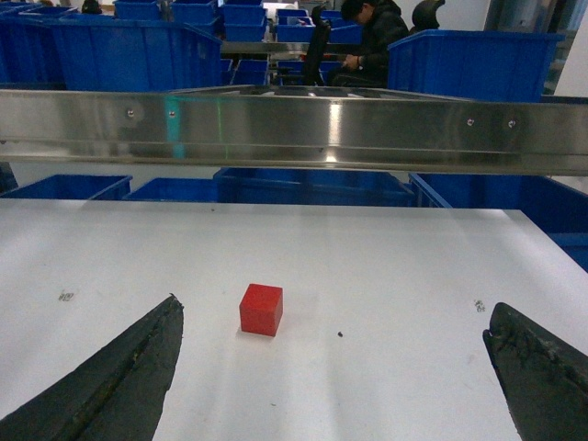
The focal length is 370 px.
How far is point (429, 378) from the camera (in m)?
0.326
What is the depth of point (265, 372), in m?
0.327
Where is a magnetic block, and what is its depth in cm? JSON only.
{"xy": [262, 307], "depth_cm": 35.0}
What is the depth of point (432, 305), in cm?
40.9
